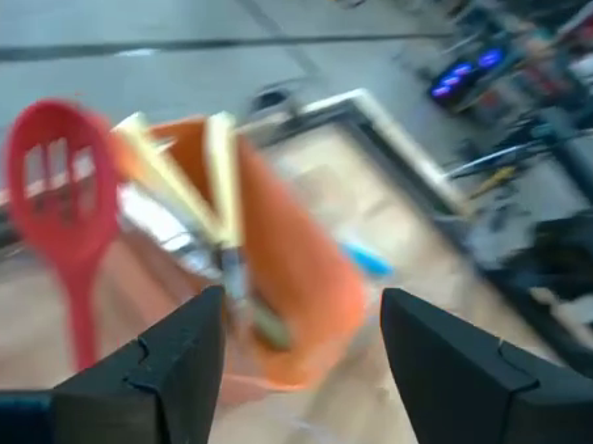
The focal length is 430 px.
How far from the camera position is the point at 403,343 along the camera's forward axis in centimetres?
9.4

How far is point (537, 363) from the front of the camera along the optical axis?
69 millimetres

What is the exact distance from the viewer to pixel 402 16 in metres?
5.240

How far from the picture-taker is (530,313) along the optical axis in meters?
0.637

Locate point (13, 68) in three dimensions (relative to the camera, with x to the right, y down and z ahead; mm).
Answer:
(-1027, -558, 1471)

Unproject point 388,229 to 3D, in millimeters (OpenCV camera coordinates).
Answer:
(122, 11, 579)

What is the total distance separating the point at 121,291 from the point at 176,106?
174.8 cm

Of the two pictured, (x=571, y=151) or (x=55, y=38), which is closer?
(x=571, y=151)

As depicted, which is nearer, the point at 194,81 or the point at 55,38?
the point at 55,38

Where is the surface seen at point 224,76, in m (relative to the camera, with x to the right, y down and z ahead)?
(-0.387, -0.779, 2.266)

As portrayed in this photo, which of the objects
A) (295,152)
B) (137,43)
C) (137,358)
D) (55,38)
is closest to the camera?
(137,358)

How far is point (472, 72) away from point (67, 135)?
4298mm

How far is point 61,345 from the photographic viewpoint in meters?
0.254

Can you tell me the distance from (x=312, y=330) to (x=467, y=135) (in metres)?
4.045

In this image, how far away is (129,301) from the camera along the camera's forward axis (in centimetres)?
28.6

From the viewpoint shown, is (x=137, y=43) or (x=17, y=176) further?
(x=137, y=43)

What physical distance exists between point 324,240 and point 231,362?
120mm

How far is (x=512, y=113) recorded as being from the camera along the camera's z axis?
4158 mm

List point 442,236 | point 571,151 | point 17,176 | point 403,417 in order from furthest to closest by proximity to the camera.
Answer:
point 571,151, point 442,236, point 403,417, point 17,176

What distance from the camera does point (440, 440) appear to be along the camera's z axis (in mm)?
80

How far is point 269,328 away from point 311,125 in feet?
1.159

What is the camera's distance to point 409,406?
92 millimetres
